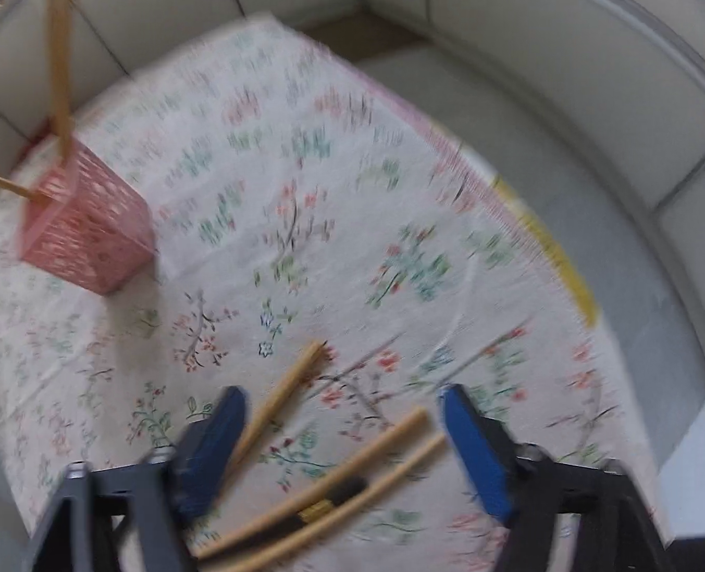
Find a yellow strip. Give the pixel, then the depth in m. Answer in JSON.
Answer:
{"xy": [553, 257], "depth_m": 0.167}

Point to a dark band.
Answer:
(339, 494)

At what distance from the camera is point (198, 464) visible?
0.068 meters

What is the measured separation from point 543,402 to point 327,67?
0.324 m

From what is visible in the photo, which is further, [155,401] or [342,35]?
[342,35]

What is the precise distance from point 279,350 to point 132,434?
133 mm

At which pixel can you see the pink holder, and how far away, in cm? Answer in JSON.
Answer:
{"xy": [89, 231], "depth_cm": 15.6}

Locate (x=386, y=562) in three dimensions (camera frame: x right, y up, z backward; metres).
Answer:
(0.020, -0.151, -0.127)

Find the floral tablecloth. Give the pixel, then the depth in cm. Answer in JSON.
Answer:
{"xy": [324, 211], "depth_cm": 20.3}

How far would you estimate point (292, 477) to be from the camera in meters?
0.151

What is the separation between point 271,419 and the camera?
0.537ft

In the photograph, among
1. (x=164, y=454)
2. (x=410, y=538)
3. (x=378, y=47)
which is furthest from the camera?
(x=378, y=47)

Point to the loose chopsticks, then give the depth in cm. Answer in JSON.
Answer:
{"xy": [371, 453], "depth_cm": 14.9}

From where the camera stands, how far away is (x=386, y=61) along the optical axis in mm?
719

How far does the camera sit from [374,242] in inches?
7.47

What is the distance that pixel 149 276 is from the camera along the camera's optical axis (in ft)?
0.692

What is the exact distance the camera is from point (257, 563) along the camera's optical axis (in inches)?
5.17

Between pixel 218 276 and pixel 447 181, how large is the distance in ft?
0.534

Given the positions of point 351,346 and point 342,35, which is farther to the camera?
point 342,35

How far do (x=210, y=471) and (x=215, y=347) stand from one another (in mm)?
119

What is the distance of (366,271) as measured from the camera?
0.185 meters

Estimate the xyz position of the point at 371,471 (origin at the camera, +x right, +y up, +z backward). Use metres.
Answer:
(0.010, -0.097, -0.147)
